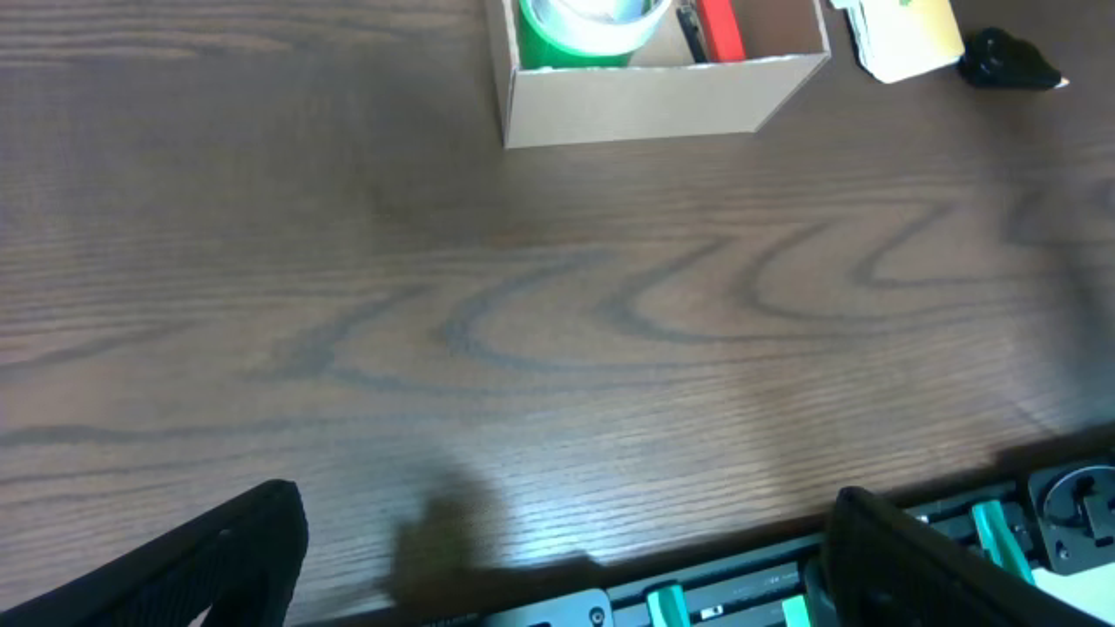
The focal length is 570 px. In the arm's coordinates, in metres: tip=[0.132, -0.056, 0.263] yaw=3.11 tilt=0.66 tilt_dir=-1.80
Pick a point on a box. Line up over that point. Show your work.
Box: at (598, 103)
Spot straight below the gripper: (493, 443)
Gap right in the picture ≈ 0.054 m
Gap up in the picture ≈ 0.206 m
Picture right, in the arm's axes = (cos(yaw), sin(yaw)) = (cos(3.11), sin(3.11)) = (-1.000, 0.032)
Picture up, in the arm's axes = (-sin(yaw), cos(yaw)) = (-0.032, -1.000)
Move = gap right × picture right + gap up × picture up = 0.054 × (-1.000, 0.032) + 0.206 × (-0.032, -1.000) = (-0.061, -0.204) m
New position = tip + move = (0.132, -0.056) + (-0.061, -0.204) = (0.071, -0.260) m
Length of the move = √((-0.061)² + (-0.204)²) = 0.213 m
Lined up to begin with (within 0.02 m)? 0.213 ≥ 0.02, so no
